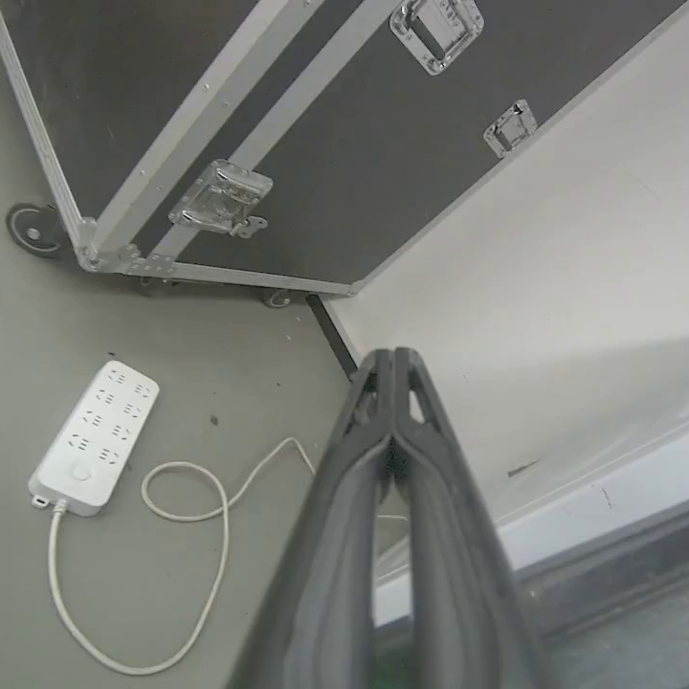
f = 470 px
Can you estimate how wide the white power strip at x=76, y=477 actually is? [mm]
95 mm
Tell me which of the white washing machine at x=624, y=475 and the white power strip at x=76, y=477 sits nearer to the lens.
the white washing machine
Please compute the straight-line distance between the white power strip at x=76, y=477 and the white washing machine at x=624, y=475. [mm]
671 mm
